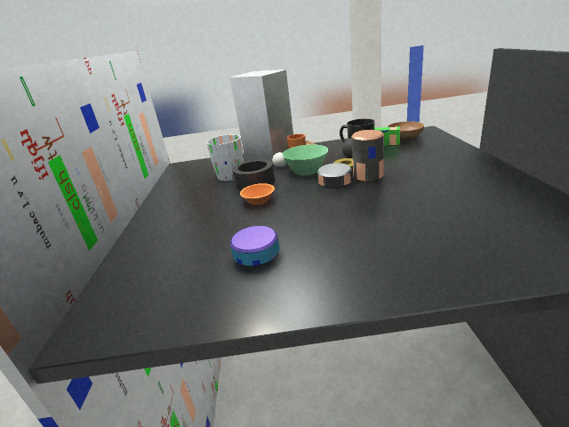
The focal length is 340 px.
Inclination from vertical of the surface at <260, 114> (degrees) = 0
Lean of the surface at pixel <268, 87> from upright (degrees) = 1
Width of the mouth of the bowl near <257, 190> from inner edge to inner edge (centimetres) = 7.3
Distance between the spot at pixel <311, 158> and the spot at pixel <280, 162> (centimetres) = 12.8
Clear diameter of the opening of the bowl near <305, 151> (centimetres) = 12.1
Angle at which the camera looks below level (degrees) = 28
